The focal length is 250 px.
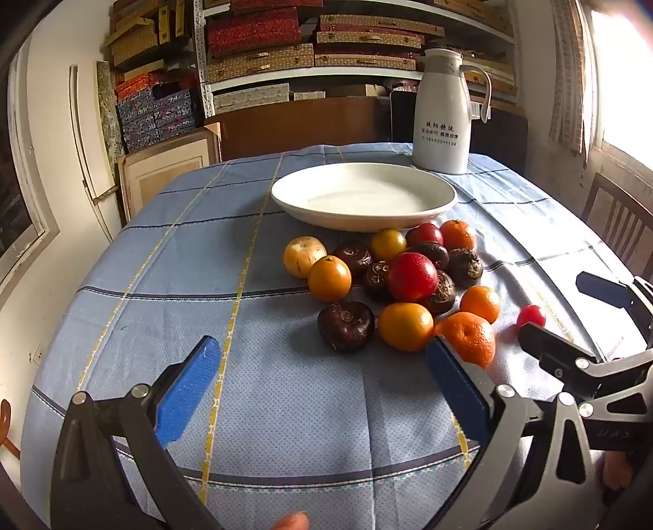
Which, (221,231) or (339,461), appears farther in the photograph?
(221,231)

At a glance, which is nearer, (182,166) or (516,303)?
(516,303)

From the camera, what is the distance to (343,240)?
0.29 meters

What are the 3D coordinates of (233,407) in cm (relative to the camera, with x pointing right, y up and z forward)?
(-6.0, -9.4, 14.3)

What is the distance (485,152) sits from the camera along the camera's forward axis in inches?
44.81

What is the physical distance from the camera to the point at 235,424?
13.3 cm

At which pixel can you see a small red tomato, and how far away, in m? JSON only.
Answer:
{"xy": [531, 316], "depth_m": 0.153}

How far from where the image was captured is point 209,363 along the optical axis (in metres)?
0.10

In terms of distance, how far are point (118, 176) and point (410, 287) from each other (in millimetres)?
1590

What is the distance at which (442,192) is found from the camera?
320 millimetres

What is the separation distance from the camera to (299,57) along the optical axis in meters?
0.89

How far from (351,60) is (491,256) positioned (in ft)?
4.00

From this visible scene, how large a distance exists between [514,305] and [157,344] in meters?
0.34

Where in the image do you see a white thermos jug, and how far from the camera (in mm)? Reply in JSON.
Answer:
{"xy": [445, 114], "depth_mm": 410}

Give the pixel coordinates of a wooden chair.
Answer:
(620, 220)

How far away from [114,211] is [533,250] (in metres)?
1.72

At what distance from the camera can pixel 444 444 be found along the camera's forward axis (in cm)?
11.1

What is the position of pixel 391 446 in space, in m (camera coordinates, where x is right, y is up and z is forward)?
(0.040, -0.106, 0.117)

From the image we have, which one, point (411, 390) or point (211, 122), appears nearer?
point (411, 390)

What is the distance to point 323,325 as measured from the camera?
17.7 centimetres

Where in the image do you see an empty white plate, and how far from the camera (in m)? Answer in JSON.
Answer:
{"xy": [363, 196], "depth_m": 0.374}
